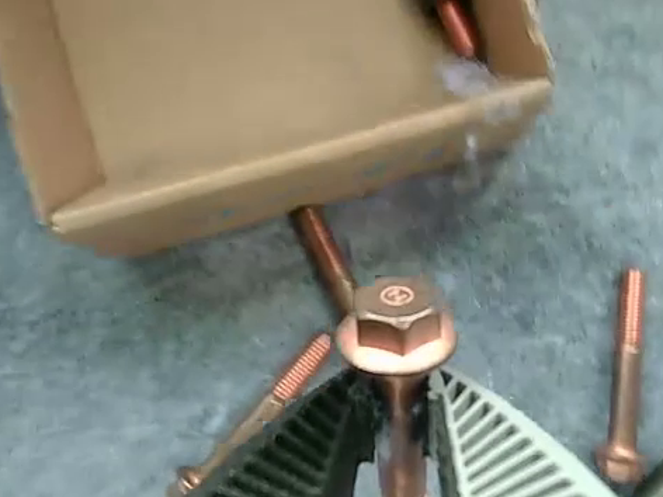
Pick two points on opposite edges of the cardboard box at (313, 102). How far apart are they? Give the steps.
True span ≈ 15.9 cm
Endpoints: (4, 102), (547, 102)
Apparent span = 547 - 4 = 543 px
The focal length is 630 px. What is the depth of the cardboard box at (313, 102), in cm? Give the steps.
Depth = focal length · true span / apparent span = 630 · 15.9 / 543 = 18.4 cm
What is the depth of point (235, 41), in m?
0.238
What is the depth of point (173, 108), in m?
0.235
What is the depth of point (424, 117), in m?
0.184
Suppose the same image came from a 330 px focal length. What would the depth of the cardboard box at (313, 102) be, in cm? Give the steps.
Depth = focal length · true span / apparent span = 330 · 15.9 / 543 = 9.7 cm
